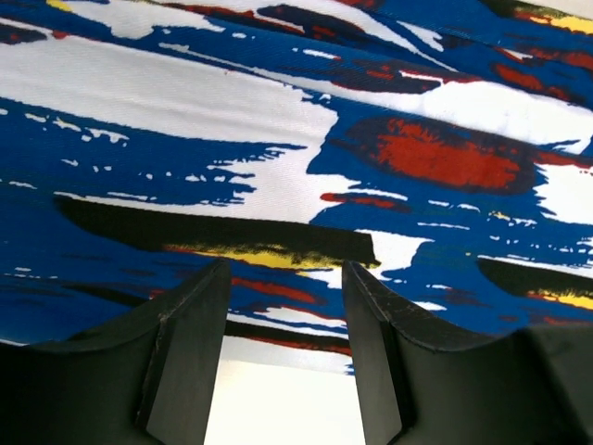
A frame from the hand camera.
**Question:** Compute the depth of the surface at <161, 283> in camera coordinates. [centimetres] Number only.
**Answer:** 19

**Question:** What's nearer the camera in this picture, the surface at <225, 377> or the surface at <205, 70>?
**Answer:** surface at <205, 70>

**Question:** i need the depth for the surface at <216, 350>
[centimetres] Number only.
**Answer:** 12

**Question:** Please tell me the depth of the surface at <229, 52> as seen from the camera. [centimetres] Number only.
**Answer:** 17

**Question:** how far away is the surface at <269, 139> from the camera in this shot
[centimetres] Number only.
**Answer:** 18

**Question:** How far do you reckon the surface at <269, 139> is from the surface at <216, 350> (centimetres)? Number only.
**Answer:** 10

